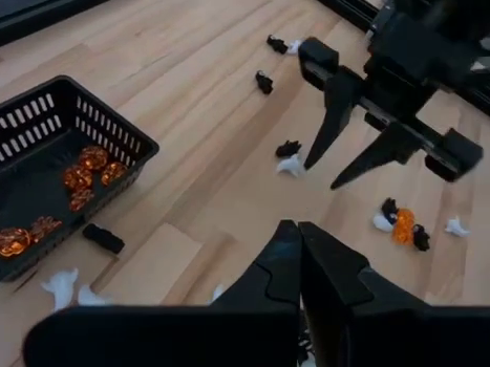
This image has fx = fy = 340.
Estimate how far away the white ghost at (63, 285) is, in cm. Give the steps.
Physical span: about 2.4 cm
Edges: (56, 272), (70, 299)
Apparent span = sqrt((70 - 56)^2 + (299 - 272)^2) = 30 px
Depth = focal length * physical span / apparent span = 340 * 2.4 / 30 = 27.2 cm
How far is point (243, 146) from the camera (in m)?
0.395
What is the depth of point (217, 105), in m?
0.415
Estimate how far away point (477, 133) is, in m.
0.597
